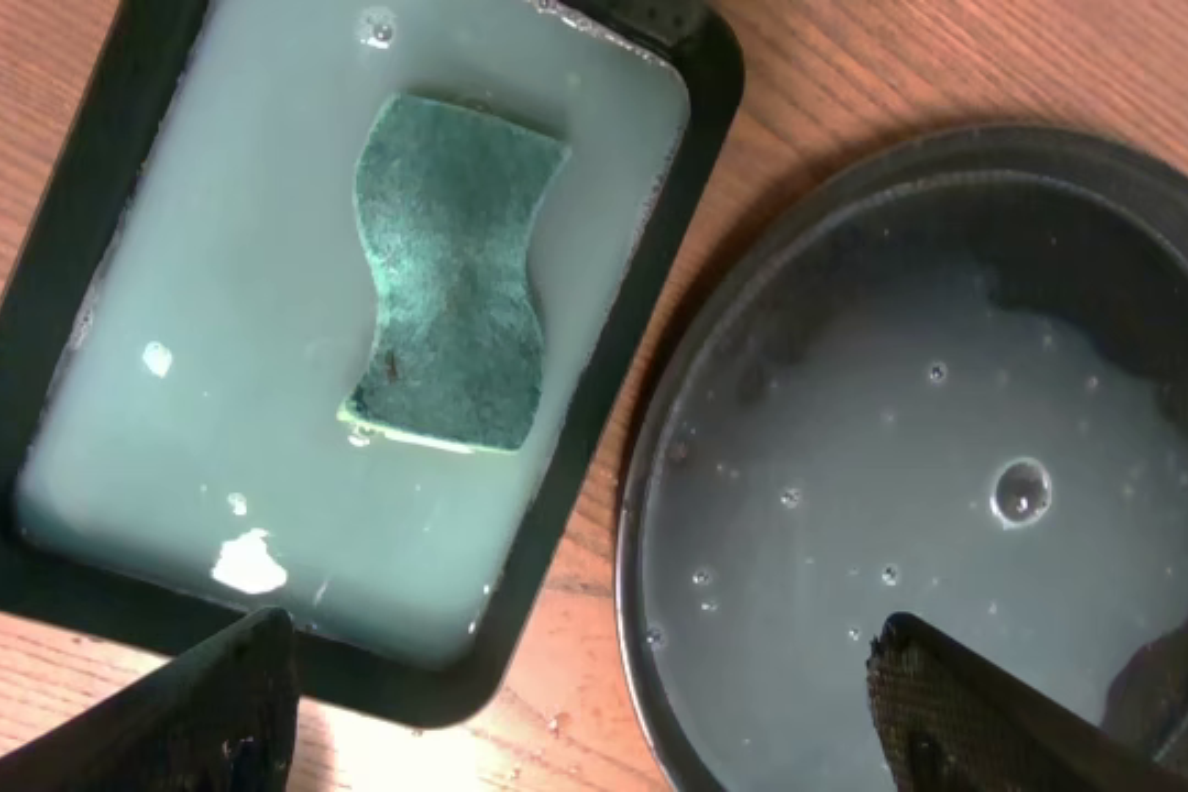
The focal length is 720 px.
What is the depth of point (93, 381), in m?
0.247
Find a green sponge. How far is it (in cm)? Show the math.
Position in the image: (454, 271)
Edge pixels: (432, 439), (465, 108)
Apparent size = sqrt((465 - 432)^2 + (439 - 108)^2) = 333 px
True size ≈ 11.1 cm
Distance from the camera = focal length * true size / apparent size = 720 * 11.1 / 333 = 24.0 cm
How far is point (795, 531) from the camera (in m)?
0.310
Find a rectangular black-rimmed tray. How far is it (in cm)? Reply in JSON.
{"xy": [82, 265], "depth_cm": 23.5}
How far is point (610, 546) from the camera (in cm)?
29.8
